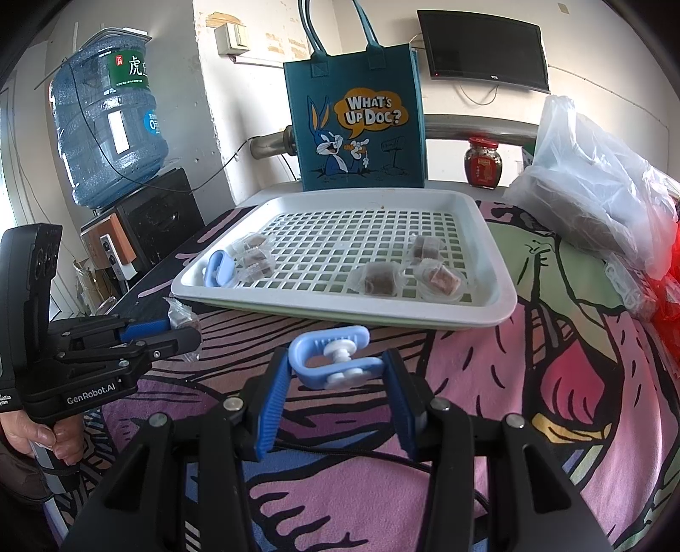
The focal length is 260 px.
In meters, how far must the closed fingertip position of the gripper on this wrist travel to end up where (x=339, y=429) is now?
0.05

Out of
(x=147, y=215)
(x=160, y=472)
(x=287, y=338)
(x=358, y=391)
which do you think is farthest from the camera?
(x=147, y=215)

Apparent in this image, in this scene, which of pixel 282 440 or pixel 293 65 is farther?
pixel 293 65

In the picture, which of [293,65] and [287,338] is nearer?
[287,338]

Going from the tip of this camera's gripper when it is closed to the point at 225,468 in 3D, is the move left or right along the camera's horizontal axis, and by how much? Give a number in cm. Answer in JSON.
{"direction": "left", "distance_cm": 2.9}

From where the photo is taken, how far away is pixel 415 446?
65 millimetres

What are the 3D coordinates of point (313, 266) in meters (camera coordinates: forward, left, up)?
(0.265, 0.024, 0.021)

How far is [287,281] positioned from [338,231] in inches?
4.36

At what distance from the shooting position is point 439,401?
0.254ft

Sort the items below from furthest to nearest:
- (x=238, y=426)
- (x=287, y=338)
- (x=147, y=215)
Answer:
(x=147, y=215), (x=287, y=338), (x=238, y=426)

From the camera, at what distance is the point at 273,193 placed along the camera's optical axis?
568 mm

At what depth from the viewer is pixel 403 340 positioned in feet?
0.61

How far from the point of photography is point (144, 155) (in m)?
0.37

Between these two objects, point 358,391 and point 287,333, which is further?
point 287,333

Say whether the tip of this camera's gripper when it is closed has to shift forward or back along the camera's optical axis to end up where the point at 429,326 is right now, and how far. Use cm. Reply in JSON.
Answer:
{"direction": "forward", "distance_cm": 5.4}

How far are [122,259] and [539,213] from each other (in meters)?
0.72

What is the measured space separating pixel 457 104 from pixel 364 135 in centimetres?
119.1

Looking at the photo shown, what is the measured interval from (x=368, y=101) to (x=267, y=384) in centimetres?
49.5

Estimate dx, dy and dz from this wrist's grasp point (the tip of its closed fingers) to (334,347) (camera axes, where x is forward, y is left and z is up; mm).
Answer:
(-11, 2, 9)

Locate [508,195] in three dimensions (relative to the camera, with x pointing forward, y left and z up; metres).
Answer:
(0.344, -0.283, 0.150)

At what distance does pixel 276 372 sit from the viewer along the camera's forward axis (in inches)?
3.83

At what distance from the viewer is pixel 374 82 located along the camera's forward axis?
36.5 centimetres

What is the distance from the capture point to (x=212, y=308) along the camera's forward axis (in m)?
0.25

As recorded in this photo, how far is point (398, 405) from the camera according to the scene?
0.281 ft

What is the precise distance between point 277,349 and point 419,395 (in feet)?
0.21

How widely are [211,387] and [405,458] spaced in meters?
0.15

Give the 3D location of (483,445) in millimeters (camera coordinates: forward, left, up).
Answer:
(62, -46, -50)
